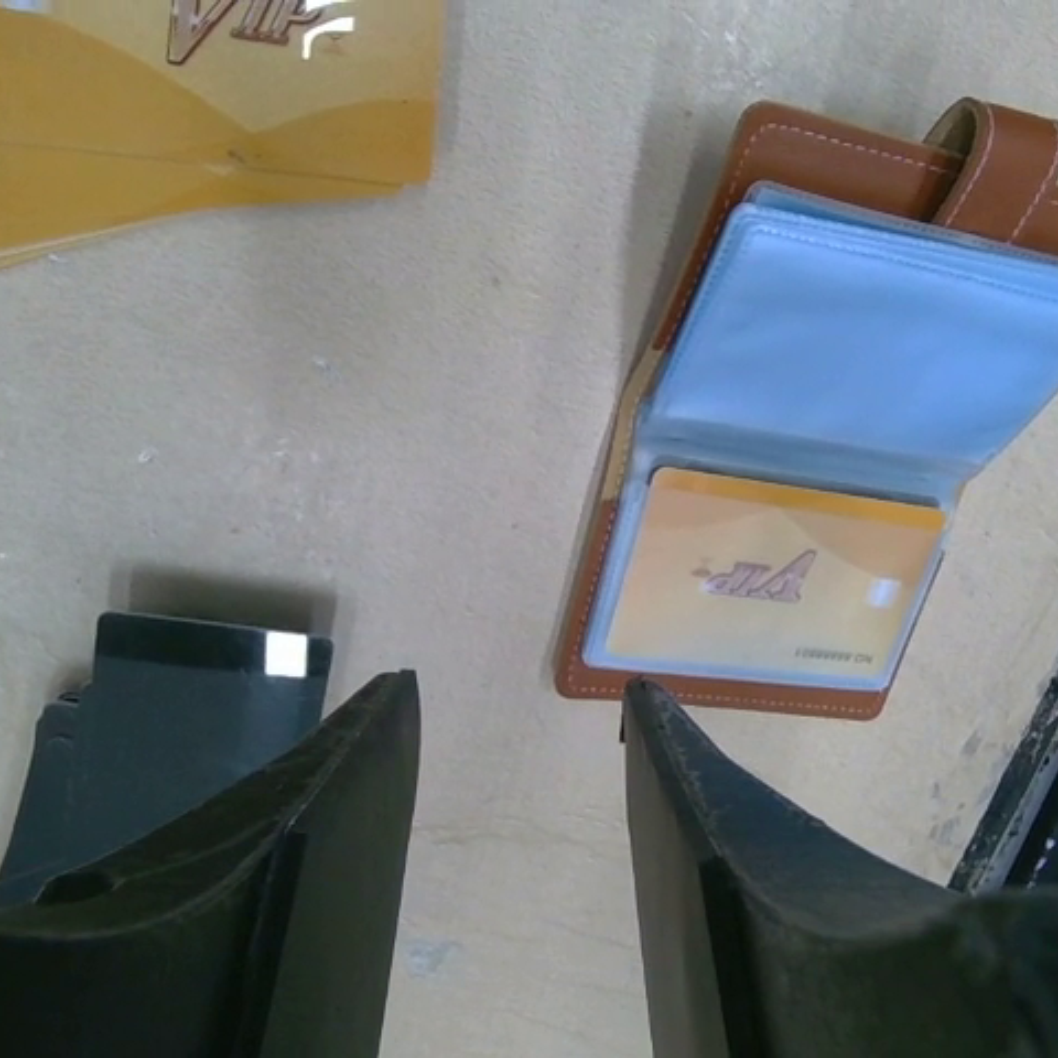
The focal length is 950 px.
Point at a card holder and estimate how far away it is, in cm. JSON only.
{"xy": [873, 336], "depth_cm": 21.0}
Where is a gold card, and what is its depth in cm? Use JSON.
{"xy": [776, 571], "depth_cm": 25.1}
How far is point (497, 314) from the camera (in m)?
0.220
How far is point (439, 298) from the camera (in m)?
0.216
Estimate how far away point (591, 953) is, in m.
0.312
